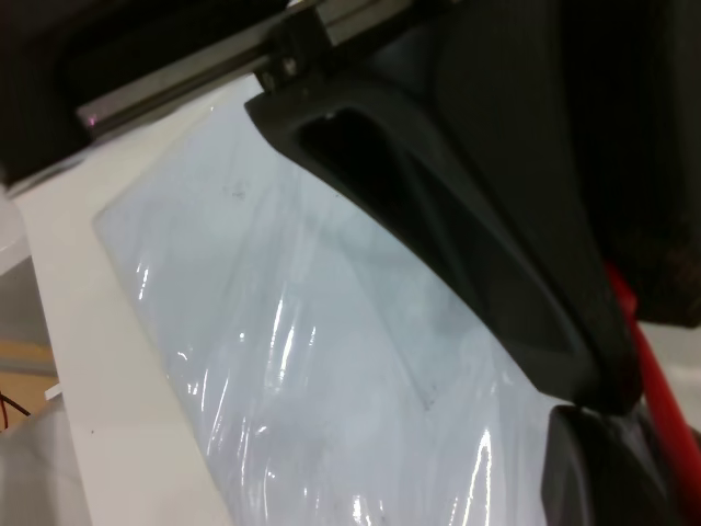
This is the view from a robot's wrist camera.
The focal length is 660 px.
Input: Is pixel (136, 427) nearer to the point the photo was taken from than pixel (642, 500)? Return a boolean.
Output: False
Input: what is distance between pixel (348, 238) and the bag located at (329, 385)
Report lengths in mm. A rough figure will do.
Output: Approximately 68 millimeters
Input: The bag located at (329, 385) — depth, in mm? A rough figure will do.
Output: Approximately 298 millimeters
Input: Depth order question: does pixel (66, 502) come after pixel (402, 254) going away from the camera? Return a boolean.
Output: True
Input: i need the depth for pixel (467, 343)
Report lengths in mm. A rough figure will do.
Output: Approximately 275 millimeters
